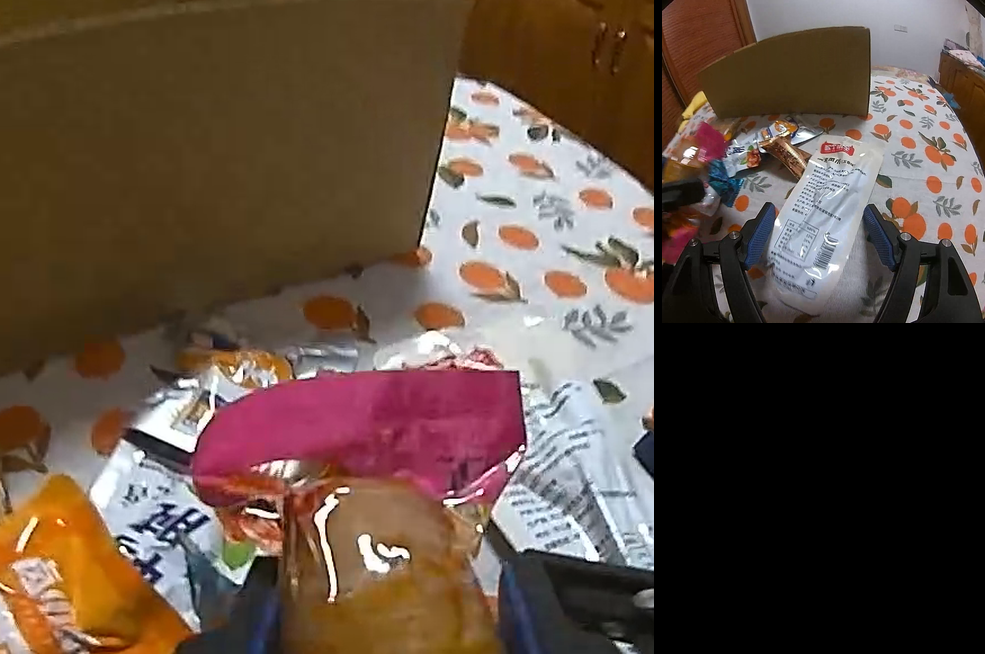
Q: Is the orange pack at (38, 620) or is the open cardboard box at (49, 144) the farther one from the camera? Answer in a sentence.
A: Between the orange pack at (38, 620) and the open cardboard box at (49, 144), the greater distance from the camera belongs to the open cardboard box.
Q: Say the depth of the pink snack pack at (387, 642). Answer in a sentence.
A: The pink snack pack at (387, 642) is at a depth of 88 mm.
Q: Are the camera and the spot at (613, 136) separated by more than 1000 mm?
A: yes
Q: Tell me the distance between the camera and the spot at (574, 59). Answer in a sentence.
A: The distance between the lens and the spot at (574, 59) is 1492 mm.
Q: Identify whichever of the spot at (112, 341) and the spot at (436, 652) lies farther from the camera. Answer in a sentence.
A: Of the spot at (112, 341) and the spot at (436, 652), the more remote from the camera is the spot at (112, 341).
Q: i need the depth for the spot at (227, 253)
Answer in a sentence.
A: From the lens, the spot at (227, 253) is about 259 mm away.
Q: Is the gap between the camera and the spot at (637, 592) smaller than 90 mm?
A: no
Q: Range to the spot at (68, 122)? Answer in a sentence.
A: The spot at (68, 122) lies at roughly 190 mm from the camera.
